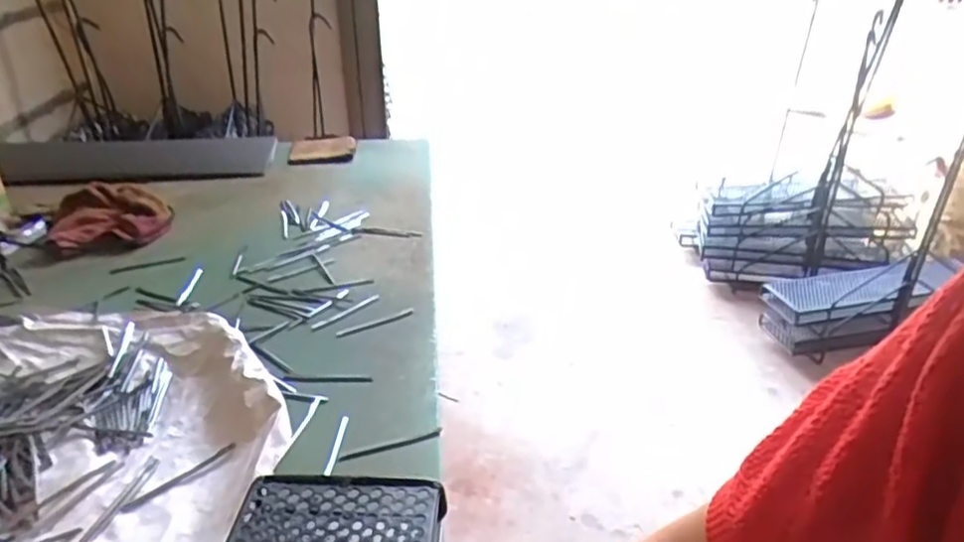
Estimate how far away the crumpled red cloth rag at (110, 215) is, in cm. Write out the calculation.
Edge pixels: (49, 230), (174, 214)
Physical size ≈ 20.3 cm
Apparent size = sqrt((174 - 49)^2 + (230 - 214)^2) = 126 px
Focal length ≈ 660 px
Distance from the camera = focal length * physical size / apparent size = 660 * 20.3 / 126 = 106.3 cm
